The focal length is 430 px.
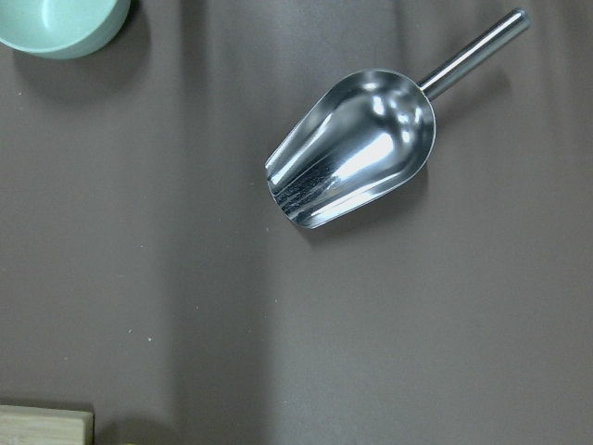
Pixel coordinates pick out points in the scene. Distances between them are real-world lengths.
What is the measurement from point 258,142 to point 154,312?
17.8 centimetres

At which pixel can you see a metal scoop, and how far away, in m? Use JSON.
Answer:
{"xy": [357, 149], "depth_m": 0.348}

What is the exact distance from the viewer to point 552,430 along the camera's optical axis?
0.349 metres

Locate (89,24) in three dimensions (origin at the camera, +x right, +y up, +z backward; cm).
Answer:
(-19.2, 18.1, -39.4)

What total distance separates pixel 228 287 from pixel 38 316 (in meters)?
0.177

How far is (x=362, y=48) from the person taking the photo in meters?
0.381

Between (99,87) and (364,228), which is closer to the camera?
(364,228)

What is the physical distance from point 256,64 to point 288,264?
183mm

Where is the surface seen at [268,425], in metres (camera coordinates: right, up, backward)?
(-0.025, -0.175, -0.367)

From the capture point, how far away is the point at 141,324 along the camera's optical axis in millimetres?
381

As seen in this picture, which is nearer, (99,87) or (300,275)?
(300,275)

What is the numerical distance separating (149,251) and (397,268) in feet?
0.721

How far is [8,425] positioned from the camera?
1.205 feet

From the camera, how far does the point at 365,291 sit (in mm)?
368

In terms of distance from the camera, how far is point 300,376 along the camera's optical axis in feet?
1.206

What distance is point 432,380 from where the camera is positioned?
35.9 centimetres

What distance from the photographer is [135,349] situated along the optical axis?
0.380m
